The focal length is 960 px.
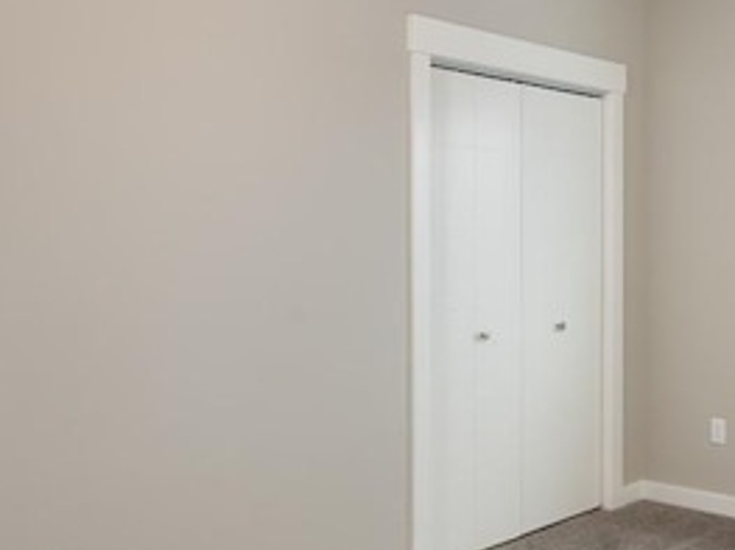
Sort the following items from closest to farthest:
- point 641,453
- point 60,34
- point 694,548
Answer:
1. point 60,34
2. point 694,548
3. point 641,453

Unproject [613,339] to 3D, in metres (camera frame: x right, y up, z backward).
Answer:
(1.16, -0.30, -4.40)

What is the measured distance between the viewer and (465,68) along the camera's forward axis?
377 cm

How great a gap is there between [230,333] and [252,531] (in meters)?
0.63

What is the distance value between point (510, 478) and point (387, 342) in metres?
0.98

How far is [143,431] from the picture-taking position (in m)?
2.91

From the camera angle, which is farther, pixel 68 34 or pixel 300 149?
pixel 300 149

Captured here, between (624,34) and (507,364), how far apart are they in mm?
1674

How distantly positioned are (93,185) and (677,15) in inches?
113

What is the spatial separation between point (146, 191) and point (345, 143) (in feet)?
2.44

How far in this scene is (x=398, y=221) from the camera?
11.5 ft

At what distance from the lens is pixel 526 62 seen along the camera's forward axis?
3.90m

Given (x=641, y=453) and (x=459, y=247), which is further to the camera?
(x=641, y=453)

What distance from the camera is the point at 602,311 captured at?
4.40m

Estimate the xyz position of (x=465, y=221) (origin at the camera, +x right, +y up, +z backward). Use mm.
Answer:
(401, 215, -3838)

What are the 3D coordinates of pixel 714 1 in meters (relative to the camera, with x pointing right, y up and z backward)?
(1.60, 1.27, -4.19)

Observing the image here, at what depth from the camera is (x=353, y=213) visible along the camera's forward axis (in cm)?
337

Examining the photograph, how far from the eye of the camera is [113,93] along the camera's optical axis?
280 cm

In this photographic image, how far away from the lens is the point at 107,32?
2.78m

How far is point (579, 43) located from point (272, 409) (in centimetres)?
214

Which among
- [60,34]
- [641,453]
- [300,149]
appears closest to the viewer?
[60,34]

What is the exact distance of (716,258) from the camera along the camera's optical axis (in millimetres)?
4231

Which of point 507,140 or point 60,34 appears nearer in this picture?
point 60,34
